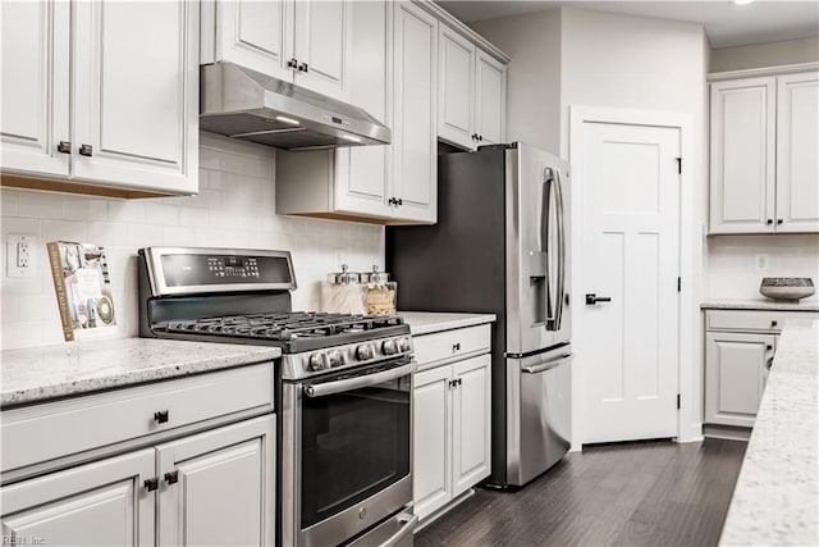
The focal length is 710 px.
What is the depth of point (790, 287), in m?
4.781
